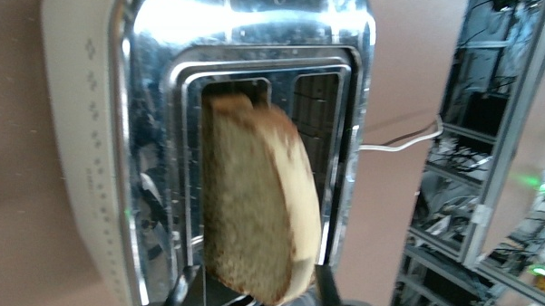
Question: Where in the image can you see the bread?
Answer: x=252, y=207

